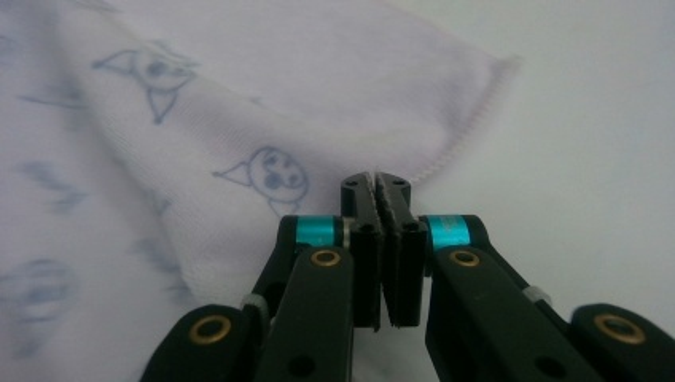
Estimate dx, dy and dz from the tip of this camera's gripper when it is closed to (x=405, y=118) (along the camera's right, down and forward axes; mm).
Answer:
(17, -34, 21)

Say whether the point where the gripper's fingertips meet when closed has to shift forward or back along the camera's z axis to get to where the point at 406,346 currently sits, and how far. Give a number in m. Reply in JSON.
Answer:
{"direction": "back", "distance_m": 0.020}

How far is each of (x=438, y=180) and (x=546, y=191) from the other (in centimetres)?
3.7

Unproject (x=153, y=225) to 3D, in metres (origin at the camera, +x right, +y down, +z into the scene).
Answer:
(-0.054, 0.010, 0.101)

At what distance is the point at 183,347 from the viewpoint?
51 mm

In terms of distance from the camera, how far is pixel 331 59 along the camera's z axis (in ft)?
0.48

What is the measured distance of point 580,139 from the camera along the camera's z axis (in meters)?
0.13

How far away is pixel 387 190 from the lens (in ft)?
0.30

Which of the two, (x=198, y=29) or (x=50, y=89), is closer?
(x=50, y=89)

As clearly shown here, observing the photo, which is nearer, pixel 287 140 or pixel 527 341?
pixel 527 341

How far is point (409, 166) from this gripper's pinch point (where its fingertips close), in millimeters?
26

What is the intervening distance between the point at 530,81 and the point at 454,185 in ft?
0.20

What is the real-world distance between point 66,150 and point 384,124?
113 millimetres

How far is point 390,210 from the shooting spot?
84 mm

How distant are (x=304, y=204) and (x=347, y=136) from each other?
3.8 centimetres

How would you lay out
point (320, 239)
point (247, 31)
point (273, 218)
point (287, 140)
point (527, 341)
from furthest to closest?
1. point (247, 31)
2. point (287, 140)
3. point (273, 218)
4. point (320, 239)
5. point (527, 341)

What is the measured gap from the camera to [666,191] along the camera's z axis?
119mm

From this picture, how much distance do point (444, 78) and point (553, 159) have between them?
0.170 feet

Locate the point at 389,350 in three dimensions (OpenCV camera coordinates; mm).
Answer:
(14, 43, 92)

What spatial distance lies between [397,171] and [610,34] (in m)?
0.12

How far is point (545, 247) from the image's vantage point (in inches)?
4.36

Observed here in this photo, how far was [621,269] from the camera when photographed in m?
0.11

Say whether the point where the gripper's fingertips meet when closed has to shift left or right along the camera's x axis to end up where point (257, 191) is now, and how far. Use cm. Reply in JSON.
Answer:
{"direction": "left", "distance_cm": 3.3}

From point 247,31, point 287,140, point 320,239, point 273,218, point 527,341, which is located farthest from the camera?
point 247,31

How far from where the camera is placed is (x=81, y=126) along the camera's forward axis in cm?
12.5

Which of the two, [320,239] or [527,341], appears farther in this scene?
[320,239]

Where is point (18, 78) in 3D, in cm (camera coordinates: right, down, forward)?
(-12.8, -4.5, 13.8)
